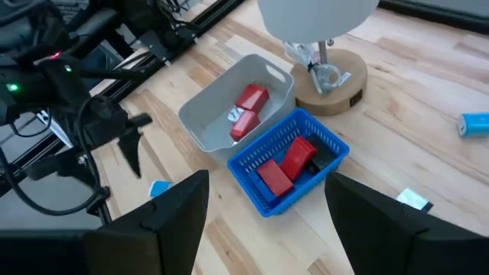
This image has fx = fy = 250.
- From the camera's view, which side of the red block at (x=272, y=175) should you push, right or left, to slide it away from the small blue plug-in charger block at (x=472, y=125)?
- Right
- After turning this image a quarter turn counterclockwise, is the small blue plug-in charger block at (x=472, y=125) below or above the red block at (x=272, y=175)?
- Above
